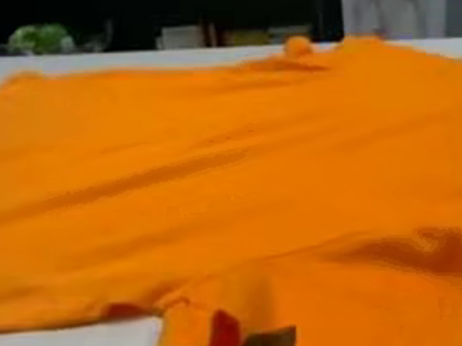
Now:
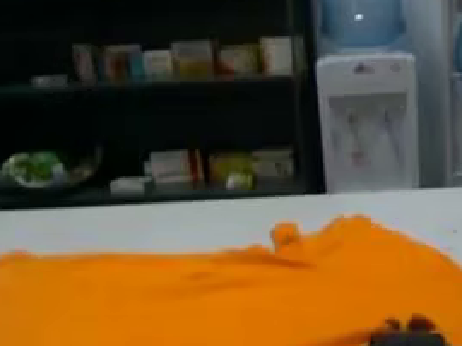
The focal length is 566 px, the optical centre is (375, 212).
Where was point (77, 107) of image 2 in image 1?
out of view
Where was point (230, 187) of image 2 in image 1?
hidden
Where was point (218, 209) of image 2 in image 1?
[226, 55]
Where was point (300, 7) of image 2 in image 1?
out of view
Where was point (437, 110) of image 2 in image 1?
out of view
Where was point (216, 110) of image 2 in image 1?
out of view
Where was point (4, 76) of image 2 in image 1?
out of view
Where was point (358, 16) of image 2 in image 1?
out of view
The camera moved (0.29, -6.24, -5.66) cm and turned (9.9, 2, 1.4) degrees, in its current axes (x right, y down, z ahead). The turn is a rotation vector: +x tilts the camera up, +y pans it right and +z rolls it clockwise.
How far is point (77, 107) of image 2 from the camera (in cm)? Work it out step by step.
Match in image 1: out of view, so can't triangulate
Depth ~ 210.6 cm
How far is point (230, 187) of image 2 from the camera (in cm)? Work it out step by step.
Match in image 1: hidden, so can't triangulate
Depth ~ 192.0 cm
